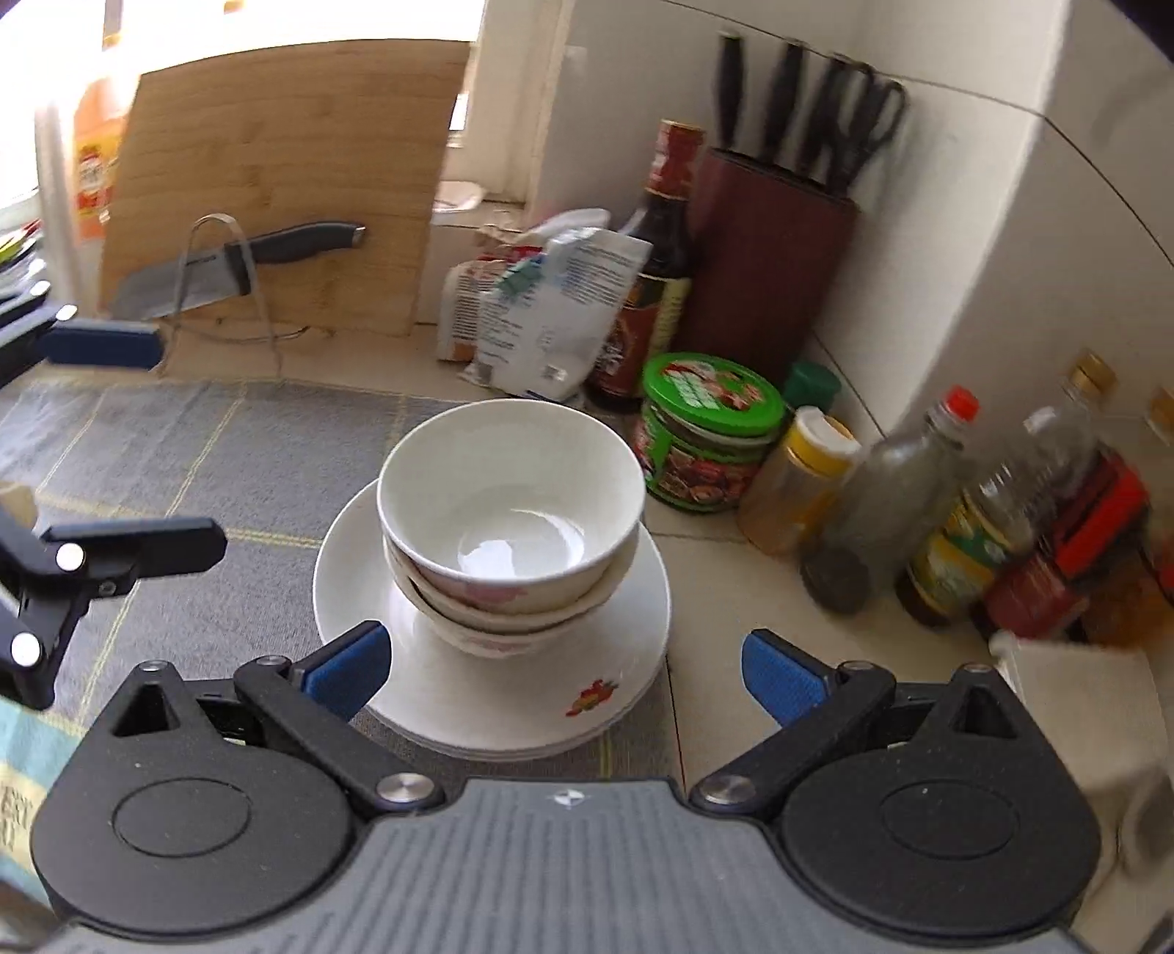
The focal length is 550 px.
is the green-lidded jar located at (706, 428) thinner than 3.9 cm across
nope

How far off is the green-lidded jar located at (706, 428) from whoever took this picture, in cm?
34.2 cm from the camera.

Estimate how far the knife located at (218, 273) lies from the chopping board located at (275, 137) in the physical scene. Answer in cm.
roughly 12.5 cm

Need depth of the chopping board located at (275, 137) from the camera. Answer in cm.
32.6 cm from the camera.

